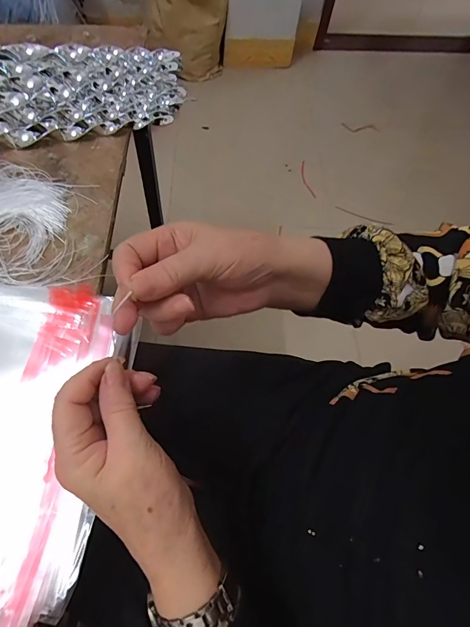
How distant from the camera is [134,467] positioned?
21.2 cm

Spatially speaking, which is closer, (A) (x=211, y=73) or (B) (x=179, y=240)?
(B) (x=179, y=240)

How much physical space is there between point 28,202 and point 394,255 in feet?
1.20

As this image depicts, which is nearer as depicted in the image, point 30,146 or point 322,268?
point 322,268

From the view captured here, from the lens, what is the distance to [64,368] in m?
0.29

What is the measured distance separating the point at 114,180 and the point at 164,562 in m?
0.37

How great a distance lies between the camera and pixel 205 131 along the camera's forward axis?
5.049 ft

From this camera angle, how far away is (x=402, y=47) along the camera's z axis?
82.35 inches

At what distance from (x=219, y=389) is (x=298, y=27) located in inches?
82.69

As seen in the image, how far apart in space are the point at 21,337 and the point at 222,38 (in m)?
1.85

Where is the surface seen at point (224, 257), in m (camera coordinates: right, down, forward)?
(-0.008, -0.036, 0.231)

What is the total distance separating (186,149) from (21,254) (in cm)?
128.8

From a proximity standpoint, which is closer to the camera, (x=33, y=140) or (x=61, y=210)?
(x=61, y=210)

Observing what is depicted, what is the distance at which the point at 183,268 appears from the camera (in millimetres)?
225

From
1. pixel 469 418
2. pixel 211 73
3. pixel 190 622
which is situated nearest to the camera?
pixel 190 622

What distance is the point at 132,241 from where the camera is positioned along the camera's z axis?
0.780 feet

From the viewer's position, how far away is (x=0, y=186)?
0.38 meters

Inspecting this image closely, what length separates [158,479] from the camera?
0.707ft

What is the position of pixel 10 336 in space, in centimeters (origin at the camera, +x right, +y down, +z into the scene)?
(-19.5, 1.9, 30.0)

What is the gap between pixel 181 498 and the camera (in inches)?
8.83

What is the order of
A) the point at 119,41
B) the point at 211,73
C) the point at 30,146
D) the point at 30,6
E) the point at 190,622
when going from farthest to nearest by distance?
the point at 211,73 > the point at 30,6 > the point at 119,41 > the point at 30,146 > the point at 190,622

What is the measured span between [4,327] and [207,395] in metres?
0.21

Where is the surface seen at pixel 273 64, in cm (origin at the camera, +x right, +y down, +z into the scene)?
(19.8, -131.2, 188.9)
